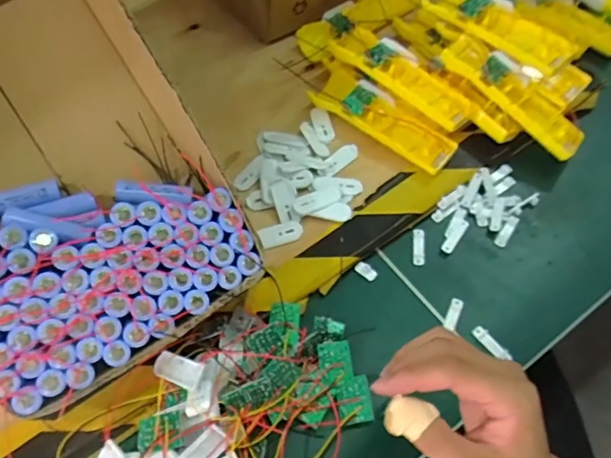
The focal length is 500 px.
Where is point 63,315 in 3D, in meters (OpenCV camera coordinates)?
(-0.170, 0.061, 0.351)

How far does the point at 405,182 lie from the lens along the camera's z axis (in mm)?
493

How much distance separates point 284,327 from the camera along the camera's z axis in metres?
0.418

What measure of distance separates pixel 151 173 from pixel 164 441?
0.219 metres

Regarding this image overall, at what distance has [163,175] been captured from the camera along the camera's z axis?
439 millimetres

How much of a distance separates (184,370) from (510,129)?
1.279 ft

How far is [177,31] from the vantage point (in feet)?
2.053

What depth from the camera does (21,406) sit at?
338 mm

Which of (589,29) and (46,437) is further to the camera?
(589,29)

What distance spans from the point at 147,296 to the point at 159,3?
0.440 metres

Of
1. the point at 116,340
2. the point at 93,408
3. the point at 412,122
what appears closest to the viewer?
the point at 116,340

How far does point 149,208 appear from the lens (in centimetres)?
37.5

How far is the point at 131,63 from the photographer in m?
0.444

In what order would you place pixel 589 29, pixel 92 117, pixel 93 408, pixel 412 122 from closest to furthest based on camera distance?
pixel 93 408 → pixel 92 117 → pixel 412 122 → pixel 589 29

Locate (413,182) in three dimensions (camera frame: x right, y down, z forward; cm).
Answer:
(10.6, -4.6, 49.1)

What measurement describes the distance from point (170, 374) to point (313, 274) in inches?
5.71

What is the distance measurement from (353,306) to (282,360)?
0.094 metres

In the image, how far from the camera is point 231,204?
386mm

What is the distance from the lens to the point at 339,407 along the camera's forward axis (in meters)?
0.394

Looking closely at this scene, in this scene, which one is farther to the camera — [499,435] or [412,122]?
[412,122]

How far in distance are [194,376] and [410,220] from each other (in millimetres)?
241

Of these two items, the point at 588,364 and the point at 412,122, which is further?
the point at 588,364

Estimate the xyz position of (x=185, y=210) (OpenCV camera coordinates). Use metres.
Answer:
(-0.091, -0.014, 0.377)
